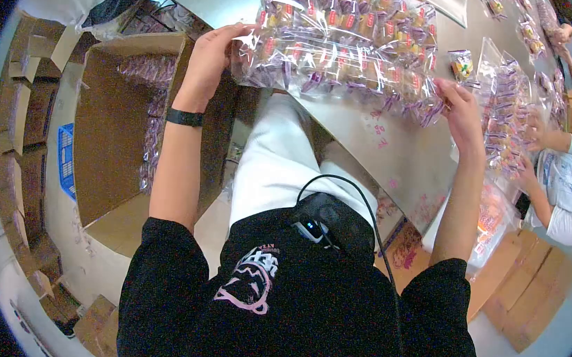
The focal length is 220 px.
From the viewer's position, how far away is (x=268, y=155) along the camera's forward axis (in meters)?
0.460

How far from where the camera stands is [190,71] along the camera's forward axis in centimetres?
24.4

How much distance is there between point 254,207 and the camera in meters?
0.456

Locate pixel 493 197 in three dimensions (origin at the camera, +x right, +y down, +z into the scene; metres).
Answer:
(0.579, 0.059, 0.385)

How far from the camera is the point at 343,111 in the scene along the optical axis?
0.367 metres

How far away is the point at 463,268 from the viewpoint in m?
0.252

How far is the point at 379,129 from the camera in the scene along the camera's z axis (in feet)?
1.215

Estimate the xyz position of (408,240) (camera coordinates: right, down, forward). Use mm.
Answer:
(622, 325, 933)

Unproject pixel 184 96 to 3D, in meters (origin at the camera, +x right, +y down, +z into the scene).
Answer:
(-0.137, -0.108, 0.249)

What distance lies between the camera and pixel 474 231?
250 mm

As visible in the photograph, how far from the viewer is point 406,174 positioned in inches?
15.58

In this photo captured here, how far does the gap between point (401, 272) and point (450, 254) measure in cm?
70.2

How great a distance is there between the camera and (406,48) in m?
0.272
